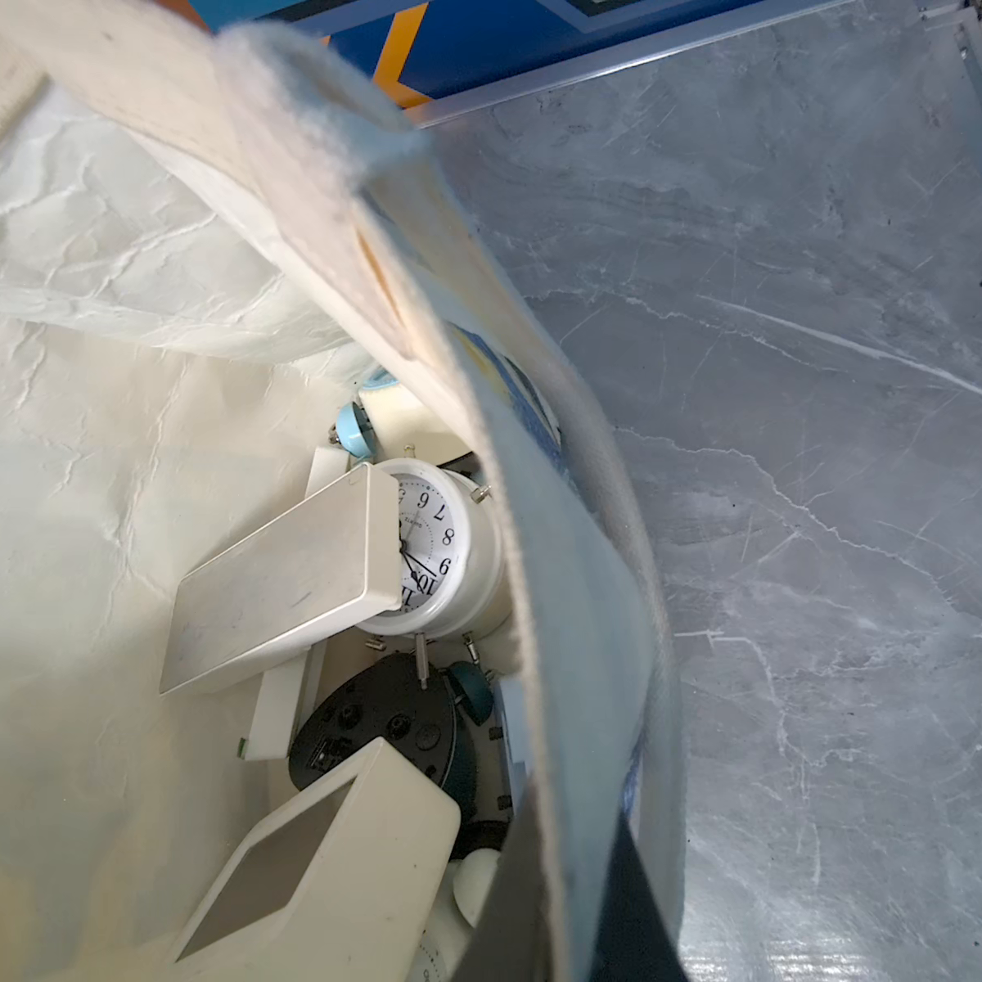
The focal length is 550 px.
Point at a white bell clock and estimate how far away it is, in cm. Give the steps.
Location: (432, 544)
Edges: (431, 638), (448, 472)
Size in pixels = √((448 − 431)² + (638 − 472)²) = 167 px
Actual size ≈ 8.0 cm
Distance = focal length × actual size / size in pixels = 550 × 8.0 / 167 = 26.3 cm
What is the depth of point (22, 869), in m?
0.224
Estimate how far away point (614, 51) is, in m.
0.453
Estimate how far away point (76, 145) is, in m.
0.146
